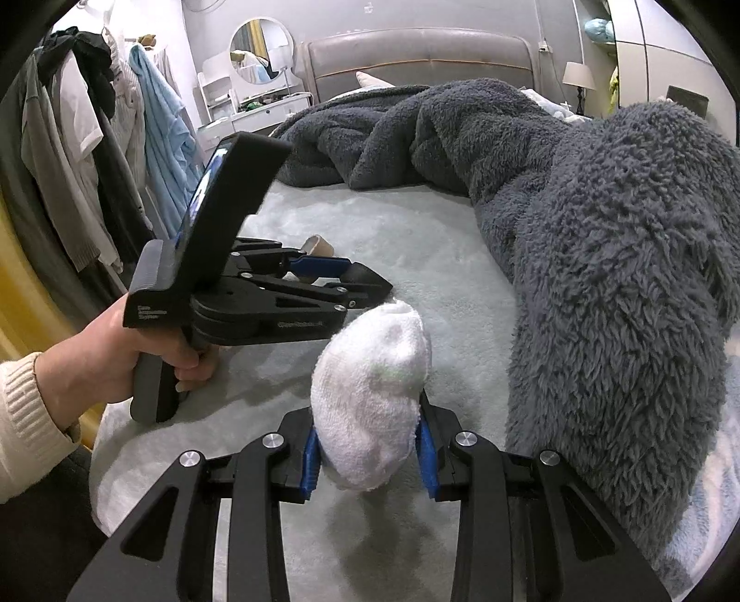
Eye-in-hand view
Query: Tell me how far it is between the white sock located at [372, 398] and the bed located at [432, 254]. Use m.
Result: 0.208 m
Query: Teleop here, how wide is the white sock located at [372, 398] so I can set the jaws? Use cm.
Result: 3.6 cm
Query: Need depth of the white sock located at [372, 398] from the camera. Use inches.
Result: 3.2 in
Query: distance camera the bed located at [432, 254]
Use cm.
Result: 26.4 cm
